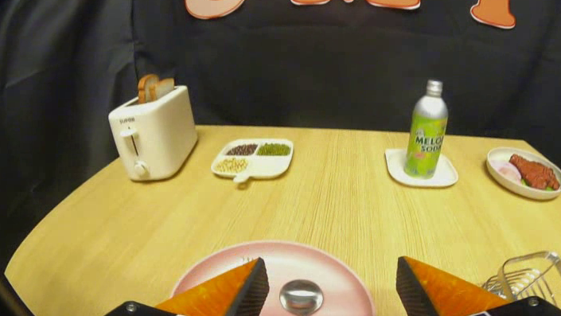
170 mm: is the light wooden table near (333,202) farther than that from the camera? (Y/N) Y.
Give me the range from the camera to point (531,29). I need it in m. 0.406 m.
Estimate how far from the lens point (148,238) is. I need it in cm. 34.7 cm.
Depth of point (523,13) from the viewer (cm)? 39.1 cm.
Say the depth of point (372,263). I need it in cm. 27.6 cm.
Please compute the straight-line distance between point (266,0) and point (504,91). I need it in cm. 79.6 cm.
